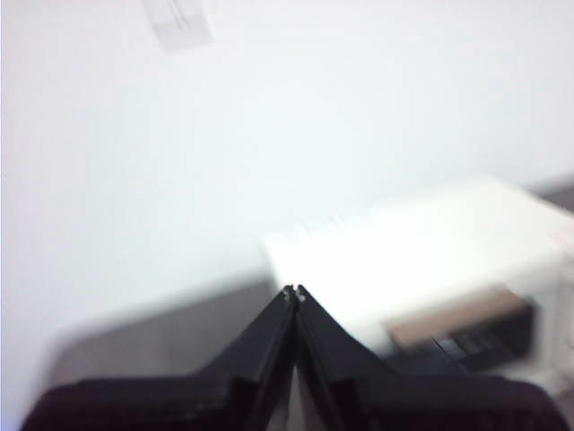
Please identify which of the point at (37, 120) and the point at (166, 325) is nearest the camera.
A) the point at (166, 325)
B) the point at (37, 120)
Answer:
B) the point at (37, 120)
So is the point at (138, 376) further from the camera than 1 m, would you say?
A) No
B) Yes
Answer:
A) No
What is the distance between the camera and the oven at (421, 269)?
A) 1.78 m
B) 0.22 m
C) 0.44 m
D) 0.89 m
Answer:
C) 0.44 m
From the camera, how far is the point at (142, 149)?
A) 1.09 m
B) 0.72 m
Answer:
B) 0.72 m
